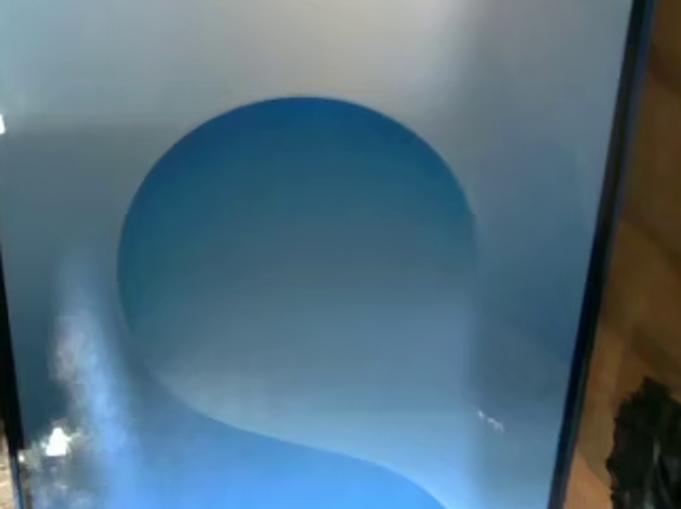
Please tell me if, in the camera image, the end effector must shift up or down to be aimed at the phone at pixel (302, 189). up
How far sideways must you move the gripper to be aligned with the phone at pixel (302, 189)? right: 3 millimetres
